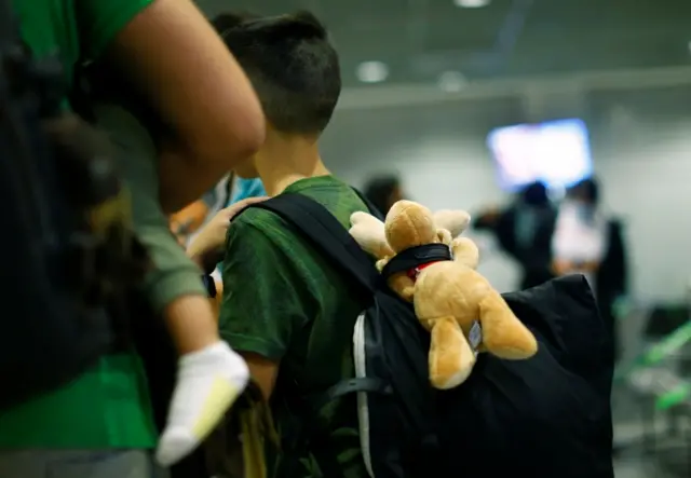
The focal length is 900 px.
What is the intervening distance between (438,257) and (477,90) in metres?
7.61

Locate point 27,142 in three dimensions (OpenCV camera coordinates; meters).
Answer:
(-0.22, -0.07, 0.62)

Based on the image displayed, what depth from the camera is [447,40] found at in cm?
653

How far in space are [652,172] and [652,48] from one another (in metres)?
1.58

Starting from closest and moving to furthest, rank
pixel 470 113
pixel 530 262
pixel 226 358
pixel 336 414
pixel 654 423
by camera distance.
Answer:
pixel 226 358, pixel 336 414, pixel 530 262, pixel 654 423, pixel 470 113

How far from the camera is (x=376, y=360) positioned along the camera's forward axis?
116 cm

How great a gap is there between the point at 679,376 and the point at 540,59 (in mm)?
3183

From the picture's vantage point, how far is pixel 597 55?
7527 mm

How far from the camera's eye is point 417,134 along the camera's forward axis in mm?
8859

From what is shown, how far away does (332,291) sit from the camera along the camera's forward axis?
123 cm

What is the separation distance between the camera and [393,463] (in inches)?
45.1

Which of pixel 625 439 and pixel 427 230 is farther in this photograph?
pixel 625 439

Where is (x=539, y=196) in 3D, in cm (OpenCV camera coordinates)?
(102, -22, 473)

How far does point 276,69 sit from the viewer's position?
142 cm

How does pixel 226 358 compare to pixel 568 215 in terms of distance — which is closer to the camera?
pixel 226 358

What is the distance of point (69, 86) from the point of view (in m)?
0.79

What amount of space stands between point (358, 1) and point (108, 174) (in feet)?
16.4

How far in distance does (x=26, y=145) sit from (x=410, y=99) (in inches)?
327

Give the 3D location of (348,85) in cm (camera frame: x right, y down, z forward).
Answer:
(2, -139, 818)

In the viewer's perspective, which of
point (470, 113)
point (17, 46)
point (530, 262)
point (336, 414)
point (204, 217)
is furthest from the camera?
point (470, 113)

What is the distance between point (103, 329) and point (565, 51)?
706 centimetres

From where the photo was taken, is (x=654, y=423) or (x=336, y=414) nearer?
(x=336, y=414)

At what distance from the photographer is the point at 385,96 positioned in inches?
341
